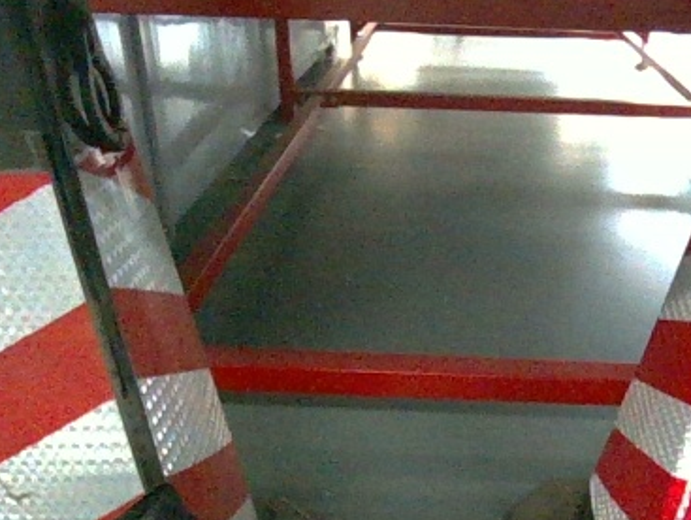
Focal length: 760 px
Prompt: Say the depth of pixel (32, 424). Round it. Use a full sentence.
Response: Measured from the camera, pixel (32, 424) is 46 centimeters away.

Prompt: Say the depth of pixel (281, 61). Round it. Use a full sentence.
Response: Measured from the camera, pixel (281, 61) is 204 centimeters away.

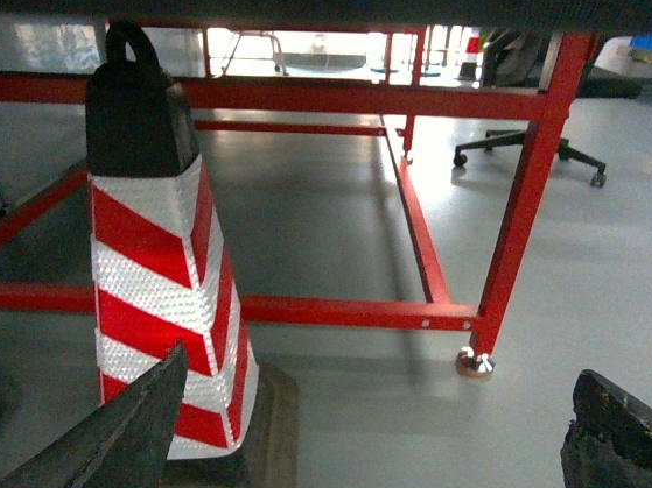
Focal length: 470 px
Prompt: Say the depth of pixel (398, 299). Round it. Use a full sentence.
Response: Measured from the camera, pixel (398, 299) is 115 centimeters away.

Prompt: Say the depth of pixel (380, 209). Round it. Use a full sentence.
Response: Measured from the camera, pixel (380, 209) is 163 centimeters away.

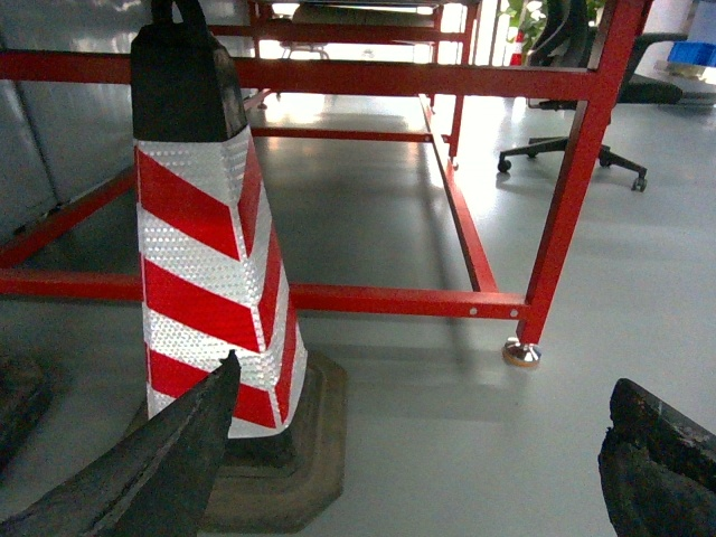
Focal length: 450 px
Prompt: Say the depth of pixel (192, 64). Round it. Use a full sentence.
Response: Measured from the camera, pixel (192, 64) is 44 centimeters away.

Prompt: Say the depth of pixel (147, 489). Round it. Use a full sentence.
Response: Measured from the camera, pixel (147, 489) is 7 centimeters away.

